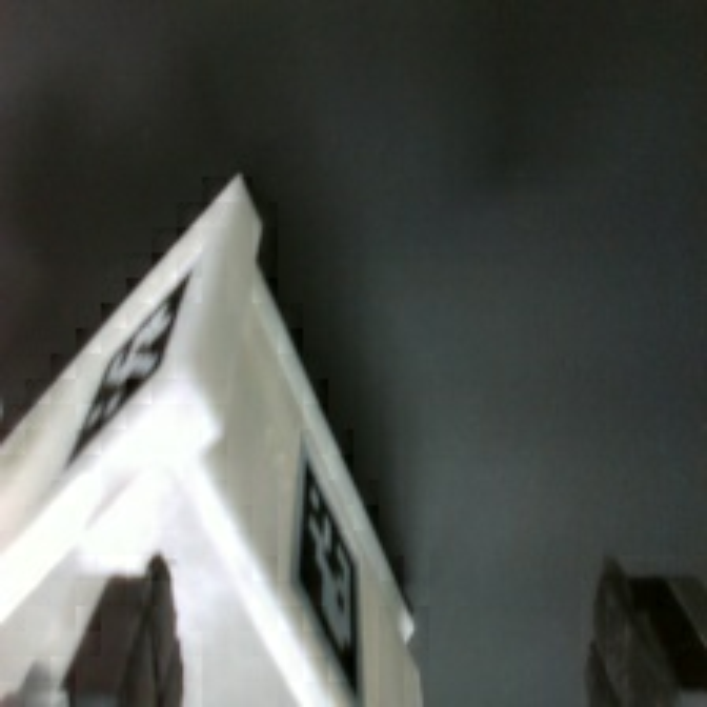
How far is the surface at 500,446 from me, looking through this camera? I need it in cm. Round it. ~13 cm
the depth at the surface at 459,566? I need it in cm. Round it. ~14 cm
Can you tell how far the surface at 39,184 is from the camera? I need it in cm. Round it. ~10 cm
Compute the norm of the vector from the surface at 187,206 to the surface at 452,266. I need it in cm. Round it. ~6 cm
Please report the distance between the lens and the surface at 654,194. I need it in cm. Round it. ~11 cm
How far is it from the surface at 500,446 over to the surface at 459,566? I need it in cm. Round it. ~2 cm
Along the viewing direction, how far away is the surface at 187,206? I need it in cm. Round it. ~10 cm
